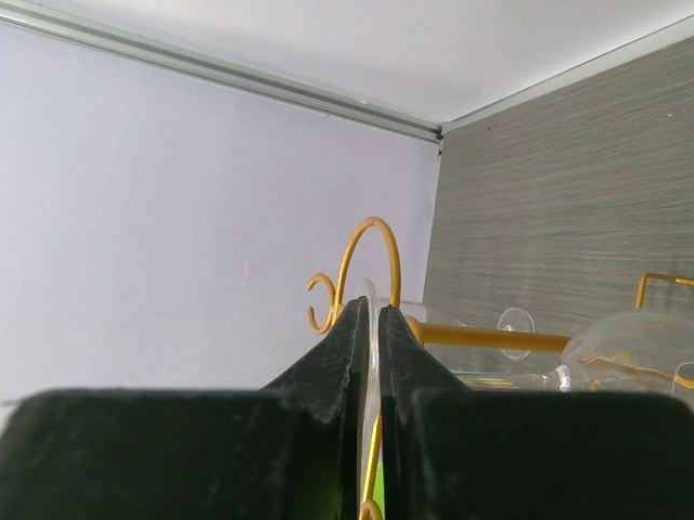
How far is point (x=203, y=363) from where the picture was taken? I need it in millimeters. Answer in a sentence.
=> The range from the camera to point (x=203, y=363) is 768 millimeters.
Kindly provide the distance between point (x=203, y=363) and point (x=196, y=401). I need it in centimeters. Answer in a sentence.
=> From point (x=203, y=363) to point (x=196, y=401) it is 78 centimeters.
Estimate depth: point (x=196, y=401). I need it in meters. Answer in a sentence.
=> From the viewpoint of this photo, point (x=196, y=401) is 0.03 meters away.
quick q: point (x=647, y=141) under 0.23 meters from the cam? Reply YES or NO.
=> NO
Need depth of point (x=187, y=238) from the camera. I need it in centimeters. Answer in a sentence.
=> From where the picture was taken, point (x=187, y=238) is about 75 centimeters away.
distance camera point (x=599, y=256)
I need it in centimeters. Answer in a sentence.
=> Measured from the camera, point (x=599, y=256) is 48 centimeters away.
